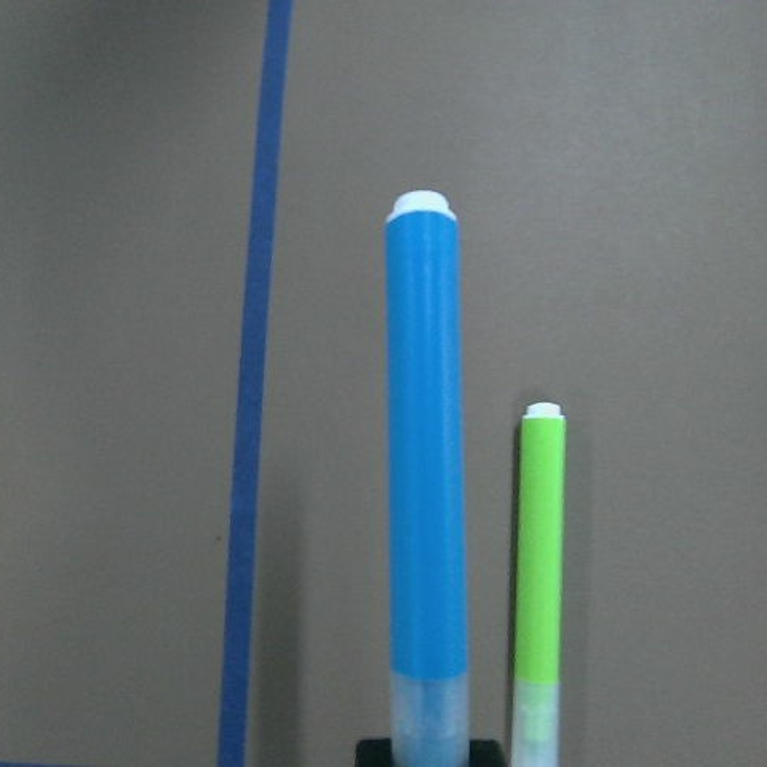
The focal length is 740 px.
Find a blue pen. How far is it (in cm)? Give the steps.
Location: (424, 464)
Edges: (389, 479), (463, 478)
Span in pixels = sqrt((463 - 389)^2 + (479 - 478)^2) = 74 px
Physical span: about 1.4 cm
Distance = focal length * physical span / span in pixels = 740 * 1.4 / 74 = 14.0 cm
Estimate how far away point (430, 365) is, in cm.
14.1
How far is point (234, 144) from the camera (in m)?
0.31
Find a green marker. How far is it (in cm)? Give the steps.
Location: (539, 545)
Edges: (513, 584), (563, 585)
Span in pixels = sqrt((563 - 513)^2 + (585 - 584)^2) = 50 px
Physical span: about 1.7 cm
Distance = focal length * physical span / span in pixels = 740 * 1.7 / 50 = 25.2 cm
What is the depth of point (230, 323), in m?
0.29
